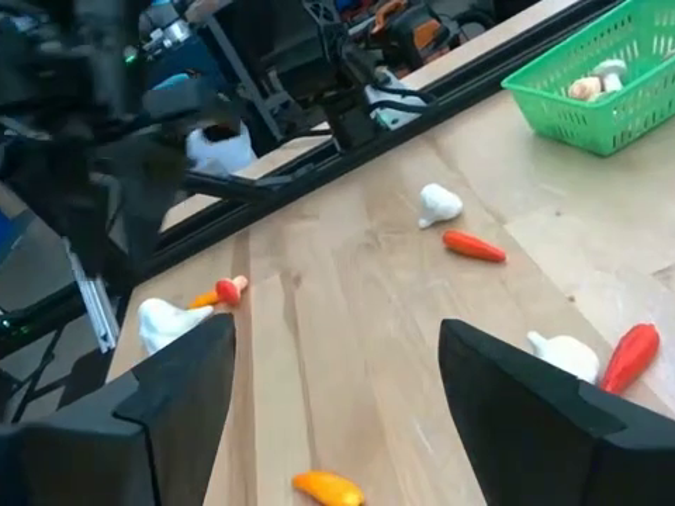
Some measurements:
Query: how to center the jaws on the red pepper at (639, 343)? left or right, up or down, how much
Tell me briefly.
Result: Roughly 171 mm right and 73 mm down.
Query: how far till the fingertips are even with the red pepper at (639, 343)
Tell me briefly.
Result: The red pepper at (639, 343): 113 mm.
